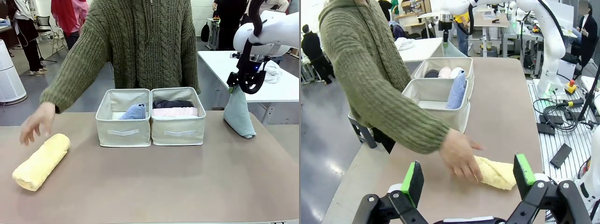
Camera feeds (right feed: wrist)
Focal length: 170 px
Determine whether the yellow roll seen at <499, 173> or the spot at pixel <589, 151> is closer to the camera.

The yellow roll seen at <499, 173>.

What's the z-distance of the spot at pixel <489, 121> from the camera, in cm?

About 77.1 centimeters.

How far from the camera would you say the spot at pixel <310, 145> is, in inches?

About 68.5 inches.

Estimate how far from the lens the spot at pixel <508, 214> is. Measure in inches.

About 17.7 inches.

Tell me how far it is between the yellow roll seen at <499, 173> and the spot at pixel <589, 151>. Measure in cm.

About 67.0 centimeters.

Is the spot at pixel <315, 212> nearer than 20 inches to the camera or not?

No.

